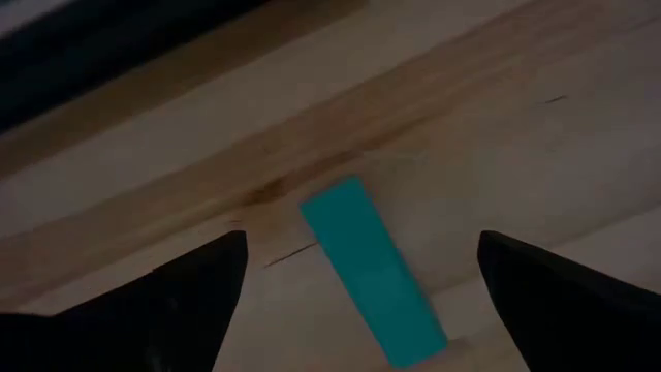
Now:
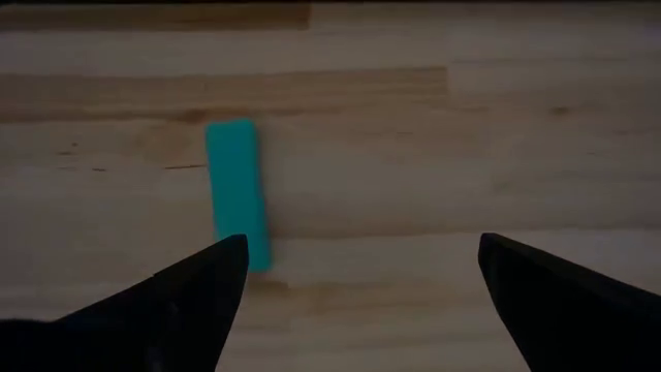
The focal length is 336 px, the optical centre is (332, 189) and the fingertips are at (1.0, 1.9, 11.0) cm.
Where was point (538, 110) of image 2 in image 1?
out of view
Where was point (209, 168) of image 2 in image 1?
[321, 245]
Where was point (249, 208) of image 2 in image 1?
[391, 273]
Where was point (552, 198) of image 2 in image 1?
out of view
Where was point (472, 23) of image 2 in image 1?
out of view
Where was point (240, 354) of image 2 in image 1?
out of view
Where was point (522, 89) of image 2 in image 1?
out of view
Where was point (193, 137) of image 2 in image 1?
[286, 216]
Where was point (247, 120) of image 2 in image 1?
[353, 178]
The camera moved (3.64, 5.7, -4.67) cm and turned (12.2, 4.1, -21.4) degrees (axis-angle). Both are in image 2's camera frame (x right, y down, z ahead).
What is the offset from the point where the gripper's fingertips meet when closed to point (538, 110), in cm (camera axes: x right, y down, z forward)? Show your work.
In image 1: out of view, so can't triangulate
Depth by eye ≈ 18.1 cm
Right of the camera = (x − centre x) × depth ÷ focal length = (538 − 332) × 18.1 ÷ 336 = 11.1 cm
Down from the camera = (y − centre y) × depth ÷ focal length = (110 − 189) × 18.1 ÷ 336 = -4.3 cm
Offset = (right, down, depth) − fingertips = (11.1, -4.3, 18.1) − (1.0, 1.9, 11.0) = (10.1, -6.2, 7.1) cm
Would the fingertips close on that exact spot? no
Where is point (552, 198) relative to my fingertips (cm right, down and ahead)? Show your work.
In image 1: out of view, so can't triangulate
Depth by eye ≈ 17.7 cm
Right of the camera = (x − centre x) × depth ÷ focal length = (552 − 332) × 17.7 ÷ 336 = 11.6 cm
Down from the camera = (y − centre y) × depth ÷ focal length = (198 − 189) × 17.7 ÷ 336 = 0.5 cm
Offset = (right, down, depth) − fingertips = (11.6, 0.5, 17.7) − (1.0, 1.9, 11.0) = (10.6, -1.4, 6.7) cm
Would the fingertips close on that exact spot? no
